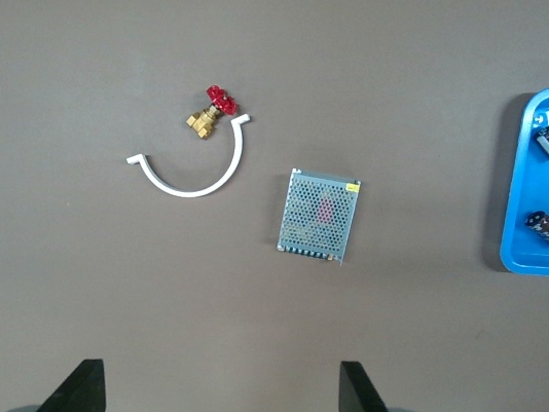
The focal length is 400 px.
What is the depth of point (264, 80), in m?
0.593
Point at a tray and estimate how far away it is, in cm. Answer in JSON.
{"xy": [542, 184], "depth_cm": 58.3}
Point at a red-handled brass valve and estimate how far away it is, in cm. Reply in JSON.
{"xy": [224, 104], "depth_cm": 56.6}
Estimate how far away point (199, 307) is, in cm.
67.2
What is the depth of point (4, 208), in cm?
66.7
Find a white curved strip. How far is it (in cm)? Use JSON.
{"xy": [242, 119], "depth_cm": 58.4}
